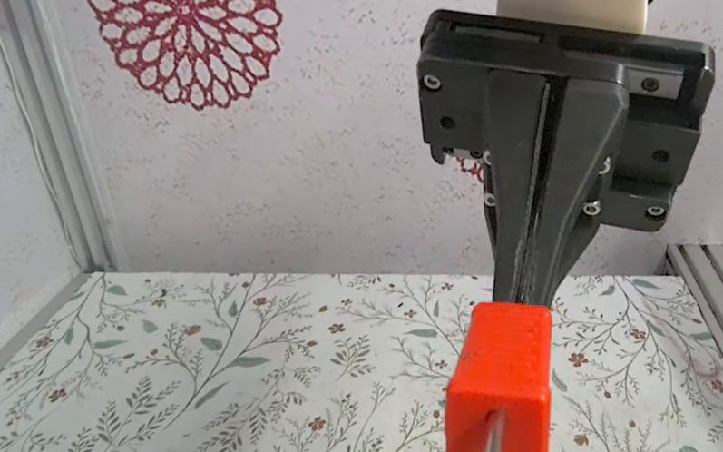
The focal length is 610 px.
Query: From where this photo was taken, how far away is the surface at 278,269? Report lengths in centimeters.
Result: 83.4 centimeters
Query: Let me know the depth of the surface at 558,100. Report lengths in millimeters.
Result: 195 millimeters
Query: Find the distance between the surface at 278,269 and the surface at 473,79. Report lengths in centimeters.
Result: 65.0 centimeters
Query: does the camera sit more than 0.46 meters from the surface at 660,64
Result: no
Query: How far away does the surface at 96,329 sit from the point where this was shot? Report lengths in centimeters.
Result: 69.8 centimeters
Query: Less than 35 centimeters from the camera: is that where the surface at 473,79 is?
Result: yes
